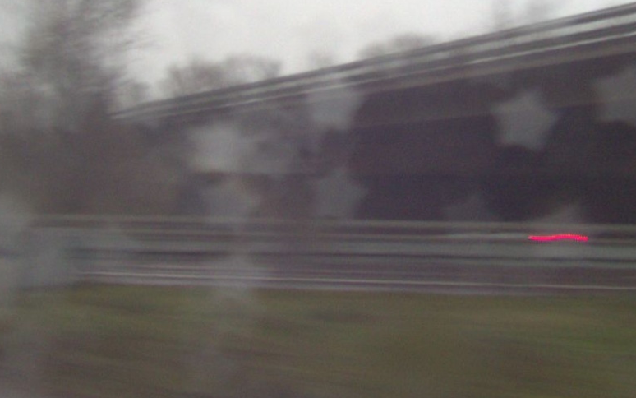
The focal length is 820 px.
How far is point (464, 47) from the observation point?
103 ft

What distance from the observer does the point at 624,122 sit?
46391 mm

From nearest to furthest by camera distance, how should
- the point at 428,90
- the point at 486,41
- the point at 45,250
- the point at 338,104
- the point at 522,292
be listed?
the point at 522,292 → the point at 45,250 → the point at 486,41 → the point at 428,90 → the point at 338,104

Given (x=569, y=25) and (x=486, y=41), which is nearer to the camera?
(x=569, y=25)

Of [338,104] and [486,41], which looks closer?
[486,41]

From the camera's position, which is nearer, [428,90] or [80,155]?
[428,90]

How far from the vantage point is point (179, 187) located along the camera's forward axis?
4442 centimetres

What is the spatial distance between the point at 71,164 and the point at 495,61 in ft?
75.2

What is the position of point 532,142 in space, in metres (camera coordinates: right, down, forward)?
(12.07, -3.15, 46.95)

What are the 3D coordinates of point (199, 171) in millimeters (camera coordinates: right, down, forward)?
(-6643, -1489, 45333)

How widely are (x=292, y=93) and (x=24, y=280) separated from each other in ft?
98.6

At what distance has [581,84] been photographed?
2886cm

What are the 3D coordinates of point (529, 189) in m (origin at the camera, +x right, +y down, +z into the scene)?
(11.10, -0.50, 43.73)

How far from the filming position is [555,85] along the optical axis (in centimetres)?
2982

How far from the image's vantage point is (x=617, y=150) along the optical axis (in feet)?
153

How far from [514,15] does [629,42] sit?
14.5 ft

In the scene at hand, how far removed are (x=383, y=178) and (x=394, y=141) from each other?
127 inches

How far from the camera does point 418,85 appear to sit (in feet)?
115

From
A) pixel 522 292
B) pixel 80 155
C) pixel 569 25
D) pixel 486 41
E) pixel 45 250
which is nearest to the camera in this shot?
pixel 522 292

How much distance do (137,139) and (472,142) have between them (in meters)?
19.7

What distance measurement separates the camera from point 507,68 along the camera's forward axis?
31142 mm

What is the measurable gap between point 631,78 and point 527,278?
18.4 m

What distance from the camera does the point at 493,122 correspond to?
153ft
